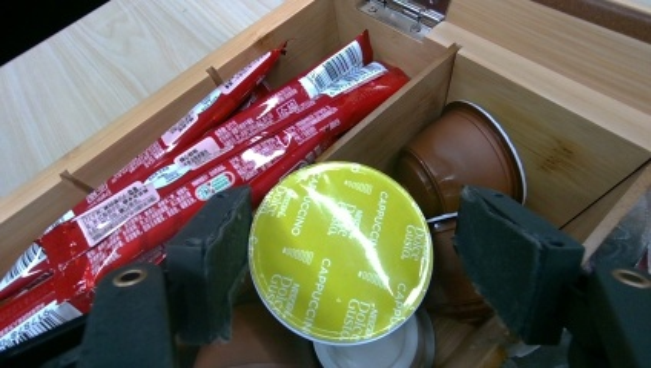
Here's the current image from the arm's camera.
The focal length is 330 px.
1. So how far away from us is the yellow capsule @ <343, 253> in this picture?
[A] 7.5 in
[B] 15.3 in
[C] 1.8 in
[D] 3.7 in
D
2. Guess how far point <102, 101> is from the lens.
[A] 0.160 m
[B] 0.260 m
B
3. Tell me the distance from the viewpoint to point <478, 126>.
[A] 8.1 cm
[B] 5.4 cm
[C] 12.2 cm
C
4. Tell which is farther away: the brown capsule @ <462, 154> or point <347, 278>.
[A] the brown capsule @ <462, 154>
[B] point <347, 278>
A
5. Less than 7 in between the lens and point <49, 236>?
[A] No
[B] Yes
B
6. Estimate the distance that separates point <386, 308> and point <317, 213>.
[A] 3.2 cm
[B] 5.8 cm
A
